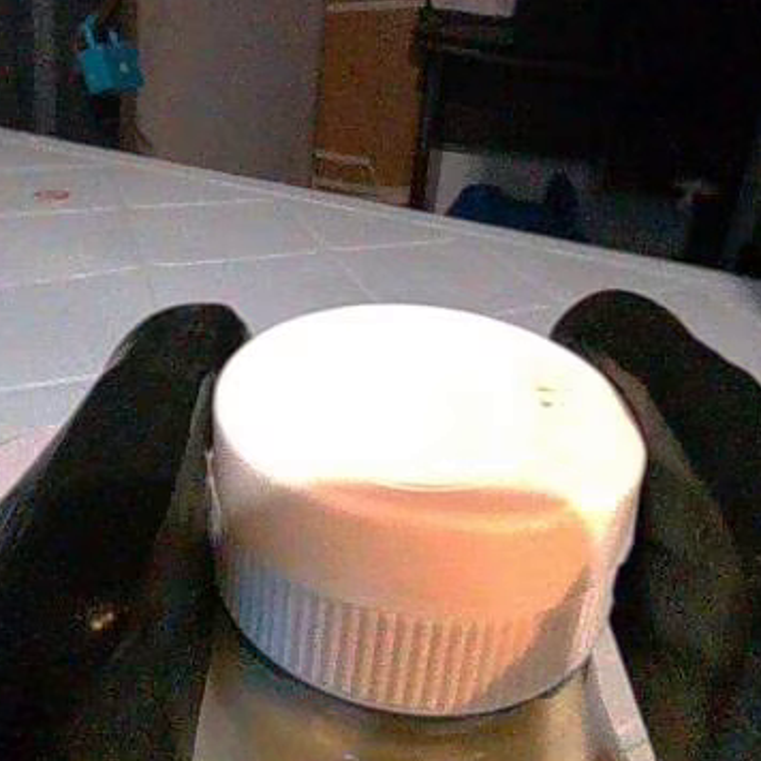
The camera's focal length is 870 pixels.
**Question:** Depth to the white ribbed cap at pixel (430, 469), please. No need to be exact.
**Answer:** about 3 inches

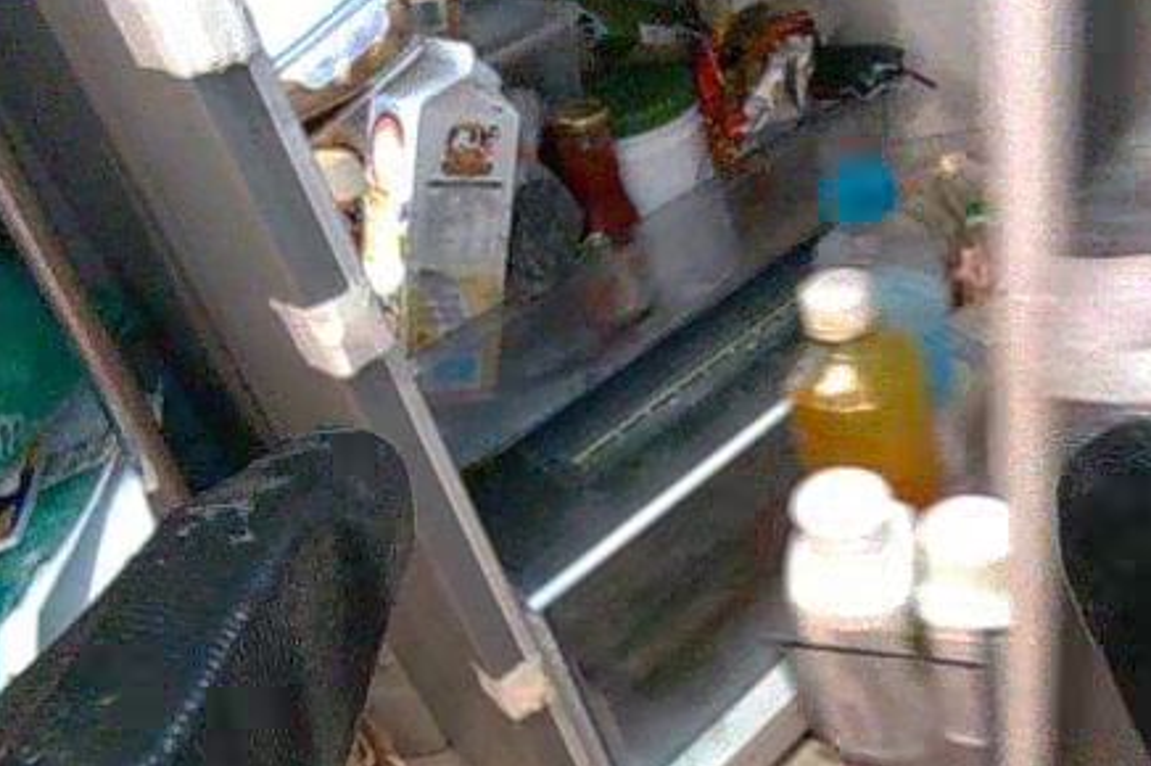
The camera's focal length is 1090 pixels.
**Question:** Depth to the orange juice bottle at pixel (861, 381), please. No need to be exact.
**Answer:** about 19 inches

